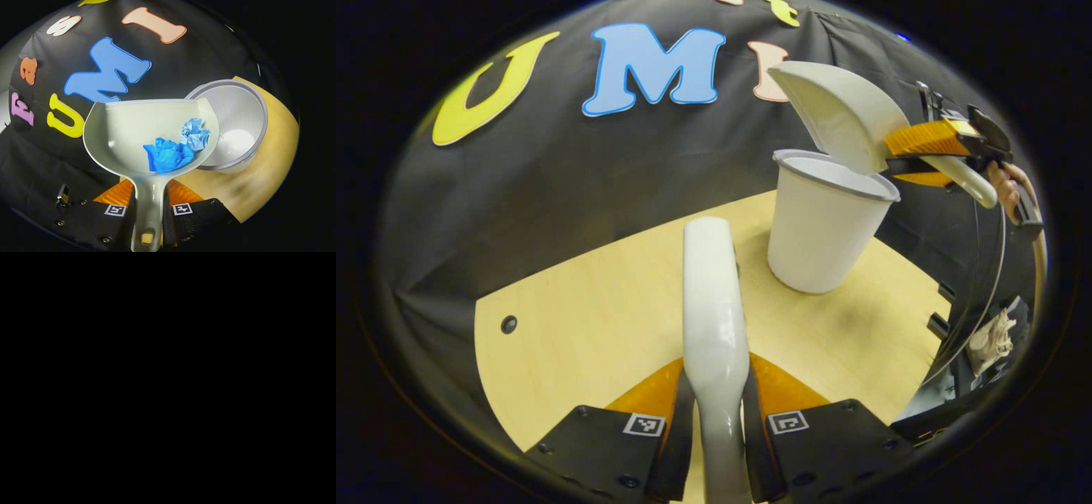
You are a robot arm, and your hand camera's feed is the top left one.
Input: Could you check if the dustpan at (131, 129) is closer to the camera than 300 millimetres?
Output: Yes.
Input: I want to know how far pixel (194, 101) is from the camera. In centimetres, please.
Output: The camera is 19.5 centimetres from pixel (194, 101).
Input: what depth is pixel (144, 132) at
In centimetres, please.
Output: Close to 16.7 centimetres.
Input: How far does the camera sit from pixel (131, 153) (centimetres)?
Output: Looks like 15.0 centimetres.
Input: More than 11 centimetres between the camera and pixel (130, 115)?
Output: Yes.
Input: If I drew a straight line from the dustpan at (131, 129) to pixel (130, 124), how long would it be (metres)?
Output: That's roughly 0.010 metres.
